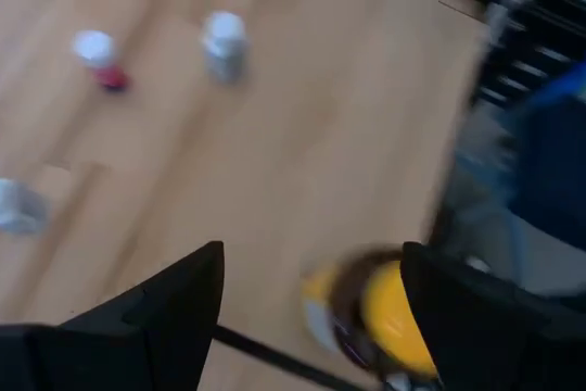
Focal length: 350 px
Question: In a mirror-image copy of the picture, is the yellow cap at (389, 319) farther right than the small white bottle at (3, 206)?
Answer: No.

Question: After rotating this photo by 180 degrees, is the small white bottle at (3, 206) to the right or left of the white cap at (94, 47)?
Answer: Right.

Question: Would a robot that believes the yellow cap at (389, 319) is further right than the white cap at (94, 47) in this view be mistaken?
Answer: No.

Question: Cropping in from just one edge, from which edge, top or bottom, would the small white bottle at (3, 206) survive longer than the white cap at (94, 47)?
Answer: Top.

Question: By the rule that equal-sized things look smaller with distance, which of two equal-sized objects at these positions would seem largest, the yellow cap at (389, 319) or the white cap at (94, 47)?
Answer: The yellow cap.

